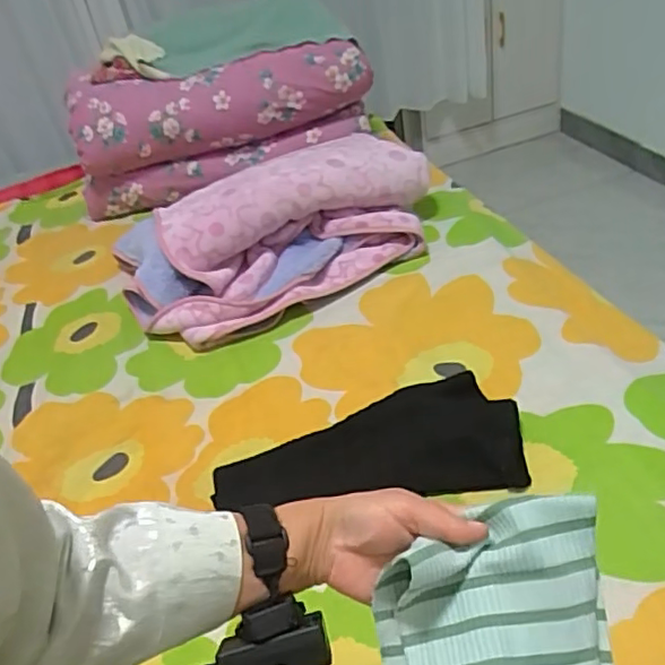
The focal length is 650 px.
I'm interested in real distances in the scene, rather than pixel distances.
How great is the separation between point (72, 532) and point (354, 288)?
0.751 metres

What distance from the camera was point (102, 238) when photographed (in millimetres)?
1423

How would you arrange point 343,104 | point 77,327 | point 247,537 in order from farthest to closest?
point 343,104 > point 77,327 > point 247,537

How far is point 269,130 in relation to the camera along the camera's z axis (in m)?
1.390

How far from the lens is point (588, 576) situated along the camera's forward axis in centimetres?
40.7

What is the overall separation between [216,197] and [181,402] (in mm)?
365

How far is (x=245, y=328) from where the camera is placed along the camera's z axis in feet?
3.364

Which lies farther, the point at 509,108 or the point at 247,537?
the point at 509,108

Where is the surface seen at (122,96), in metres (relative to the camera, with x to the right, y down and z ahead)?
(-0.427, -0.480, 1.339)

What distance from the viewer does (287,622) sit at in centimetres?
40.1

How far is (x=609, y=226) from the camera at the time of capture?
1.935m

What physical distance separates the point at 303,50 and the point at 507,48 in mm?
1367

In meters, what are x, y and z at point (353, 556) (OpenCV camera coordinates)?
(0.014, 0.149, 0.428)

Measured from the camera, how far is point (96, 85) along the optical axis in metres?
1.374

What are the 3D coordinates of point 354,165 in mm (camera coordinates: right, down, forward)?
(37, -281, 1107)

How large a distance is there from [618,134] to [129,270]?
1.723 meters

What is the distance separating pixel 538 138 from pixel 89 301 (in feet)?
5.910

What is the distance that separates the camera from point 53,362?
3.579ft

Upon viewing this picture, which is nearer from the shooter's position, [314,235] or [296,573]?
[296,573]

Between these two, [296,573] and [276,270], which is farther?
[276,270]

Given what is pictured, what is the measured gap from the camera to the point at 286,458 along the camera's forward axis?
2.584 feet

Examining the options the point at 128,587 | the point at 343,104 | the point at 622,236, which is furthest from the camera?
the point at 622,236

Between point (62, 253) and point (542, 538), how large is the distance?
1.247m
